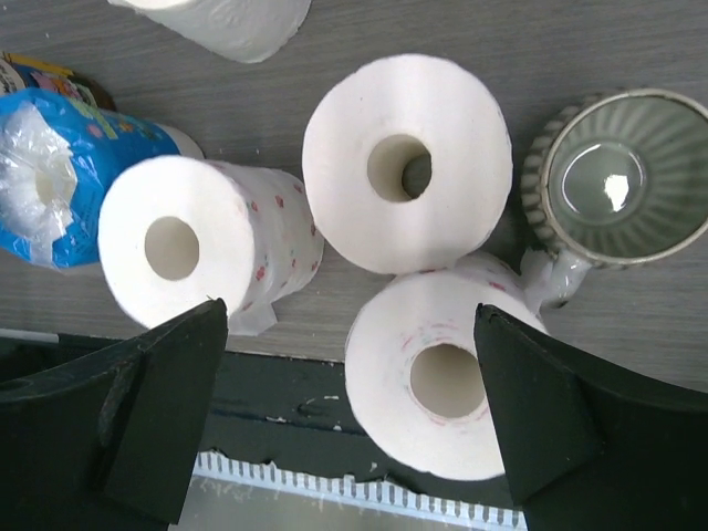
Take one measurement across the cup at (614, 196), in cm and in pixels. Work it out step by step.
Physical span ≈ 8.8 cm
Edges: (614, 92), (614, 268)
Span in pixels = 268 - 92 = 176 px
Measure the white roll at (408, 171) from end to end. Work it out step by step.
Physical span ≈ 10.8 cm
Edges: (390, 58), (425, 269)
Span in pixels = √((425 - 390)² + (269 - 58)²) = 214 px
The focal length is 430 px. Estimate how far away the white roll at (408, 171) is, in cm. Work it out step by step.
Distance = focal length · physical span / span in pixels = 430 · 10.8 / 214 = 21.7 cm
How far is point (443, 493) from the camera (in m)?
0.345
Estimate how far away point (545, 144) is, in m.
0.231
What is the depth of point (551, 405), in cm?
9.2
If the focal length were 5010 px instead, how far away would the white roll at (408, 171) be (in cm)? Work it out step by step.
Distance = focal length · physical span / span in pixels = 5010 · 10.8 / 214 = 252.8 cm
